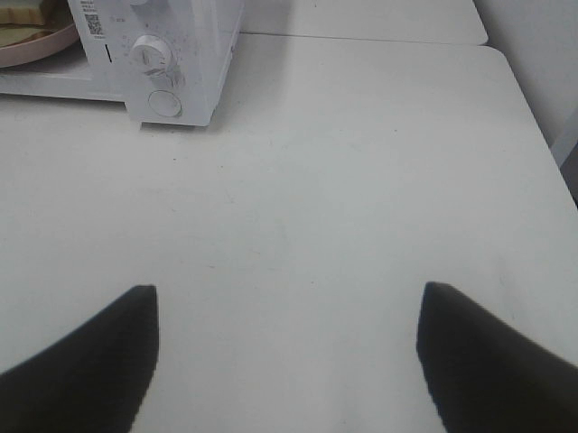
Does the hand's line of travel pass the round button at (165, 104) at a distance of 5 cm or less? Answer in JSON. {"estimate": false}
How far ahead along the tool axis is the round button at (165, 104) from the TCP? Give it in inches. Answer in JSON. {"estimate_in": 16.3}
